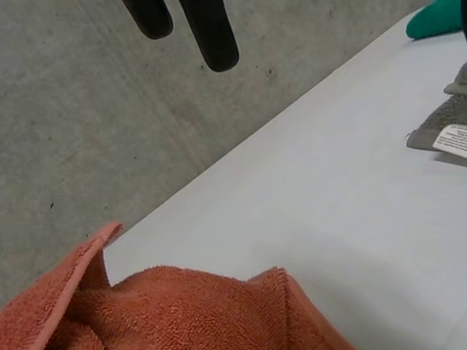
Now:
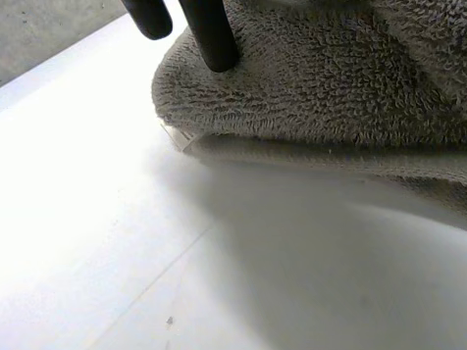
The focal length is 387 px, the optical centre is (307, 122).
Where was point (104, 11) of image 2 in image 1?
[283, 98]
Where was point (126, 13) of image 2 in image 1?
[297, 98]
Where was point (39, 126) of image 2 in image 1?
[310, 175]
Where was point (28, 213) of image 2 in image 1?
[369, 217]
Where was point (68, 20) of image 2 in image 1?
[261, 106]
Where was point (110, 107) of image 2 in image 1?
[370, 157]
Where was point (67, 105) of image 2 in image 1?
[321, 161]
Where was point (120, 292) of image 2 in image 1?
out of view
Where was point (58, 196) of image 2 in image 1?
[385, 206]
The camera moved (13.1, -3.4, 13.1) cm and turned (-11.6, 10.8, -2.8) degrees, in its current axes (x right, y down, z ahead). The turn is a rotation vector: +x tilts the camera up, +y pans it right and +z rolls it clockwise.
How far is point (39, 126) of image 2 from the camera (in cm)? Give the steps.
Same point in image 1: (310, 175)
Lens distortion: small
Corrected for the turn = (310, 175) rotated by (11.6, -10.8, 2.8) degrees = (236, 95)
Shift in x = 236 - 39 = 197 px
Pixels from centre = 236 - 307 = -71 px
Depth = (focal length * move right - pixels from centre * move ahead) / shift = (387 * 13.1 - (-71) * 13.1) / 197 = (5069.7 - (-930.1)) / 197 = 5999.8 / 197 = 30.5 cm
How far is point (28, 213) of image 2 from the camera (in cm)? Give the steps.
Same point in image 1: (369, 217)
Lens distortion: small
Corrected for the turn = (369, 217) rotated by (11.6, -10.8, 2.8) degrees = (292, 137)
Shift in x = 292 - 28 = 264 px
Pixels from centre = 292 - 307 = -15 px
Depth = (focal length * move right - pixels from centre * move ahead) / shift = (387 * 13.1 - (-15) * 13.1) / 264 = (5069.7 - (-196.5)) / 264 = 5266.2 / 264 = 19.9 cm
